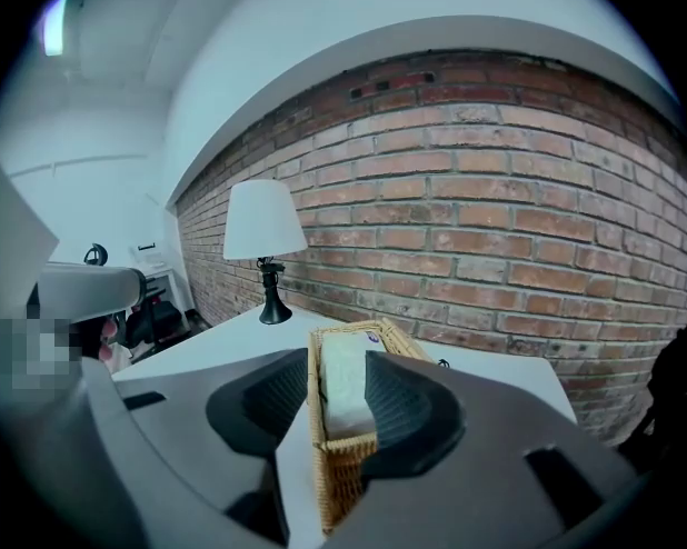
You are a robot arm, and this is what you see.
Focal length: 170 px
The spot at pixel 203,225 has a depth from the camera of 38.2 inches.
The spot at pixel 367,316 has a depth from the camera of 19.3 inches.
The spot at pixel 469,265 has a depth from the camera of 12.8 inches.
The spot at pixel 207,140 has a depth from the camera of 19.0 inches.
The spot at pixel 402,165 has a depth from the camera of 13.3 inches.
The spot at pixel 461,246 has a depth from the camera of 12.8 inches.
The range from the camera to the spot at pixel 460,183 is 11.5 inches.
